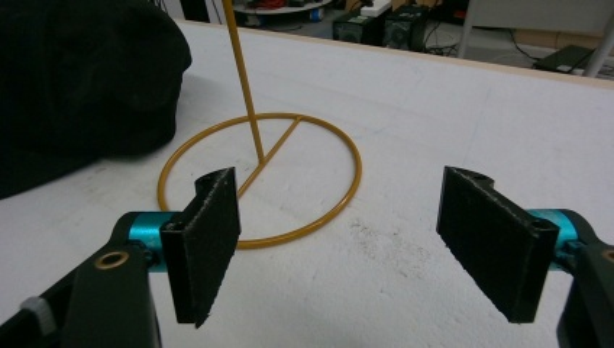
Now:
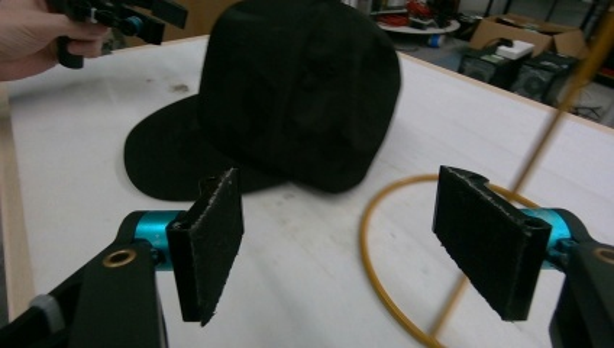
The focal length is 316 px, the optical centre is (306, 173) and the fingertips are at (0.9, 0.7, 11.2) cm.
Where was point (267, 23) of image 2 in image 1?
[7, 11]
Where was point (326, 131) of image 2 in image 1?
[100, 100]
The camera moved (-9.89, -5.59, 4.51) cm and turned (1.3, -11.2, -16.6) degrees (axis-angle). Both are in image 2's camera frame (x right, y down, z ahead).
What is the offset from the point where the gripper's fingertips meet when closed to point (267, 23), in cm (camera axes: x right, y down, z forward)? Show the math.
Match in image 1: (7, 11)
Lens distortion: small
With the camera's turn undone = (7, 11) rotated by (-1.3, 11.2, 16.6) degrees = (155, -19)
Shift in x = 155 − 267 = -112 px
Pixels from centre = 155 − 306 = -151 px
Depth = (focal length × move right − pixels from centre × move ahead) / shift = (316 × (-9.89) − (-151) × 4.51) / (-112) = (-3125.24 − (-681.01)) / (-112) = -2444.23 / (-112) = 21.8 cm
Right of the camera = (x − centre x) × depth / focal length = (267 − 306) × 21.8 / 316 = -2.7 cm
Down from the camera = (y − centre y) × depth / focal length = (23 − 173) × 21.8 / 316 = -10.3 cm
Offset = (right, down, depth) − fingertips = (-2.7, -10.3, 21.8) − (0.9, 0.7, 11.2) = (-3.6, -11.0, 10.6) cm
Is that point where the fingertips would close? no
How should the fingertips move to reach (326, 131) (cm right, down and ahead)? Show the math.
Match in image 1: (100, 100)
Lens distortion: small
With the camera's turn undone = (100, 100) rotated by (-1.3, 11.2, 16.6) degrees = (204, 72)
Shift in x = 204 − 326 = -122 px
Pixels from centre = 204 − 306 = -102 px
Depth = (focal length × move right − pixels from centre × move ahead) / shift = (316 × (-9.89) − (-102) × 4.51) / (-122) = (-3125.24 − (-460.02)) / (-122) = -2665.22 / (-122) = 21.8 cm
Right of the camera = (x − centre x) × depth / focal length = (326 − 306) × 21.8 / 316 = 1.4 cm
Down from the camera = (y − centre y) × depth / focal length = (131 − 173) × 21.8 / 316 = -2.9 cm
Offset = (right, down, depth) − fingertips = (1.4, -2.9, 21.8) − (0.9, 0.7, 11.2) = (0.5, -3.6, 10.6) cm
Is that point where the fingertips would close? no
